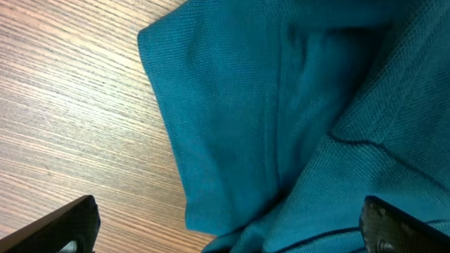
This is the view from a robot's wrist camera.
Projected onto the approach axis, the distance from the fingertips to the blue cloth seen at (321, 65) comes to 70 mm.
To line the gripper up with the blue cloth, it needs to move 48 mm right.
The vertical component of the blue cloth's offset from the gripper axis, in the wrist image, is 31 mm up.
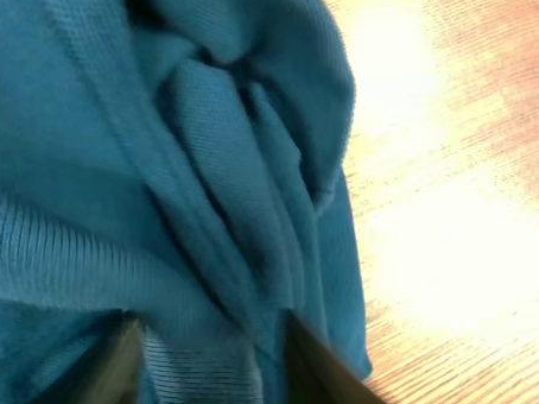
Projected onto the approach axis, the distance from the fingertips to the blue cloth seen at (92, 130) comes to 35 mm.
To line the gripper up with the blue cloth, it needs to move 34 mm left.
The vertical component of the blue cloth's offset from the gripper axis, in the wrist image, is 39 mm up.
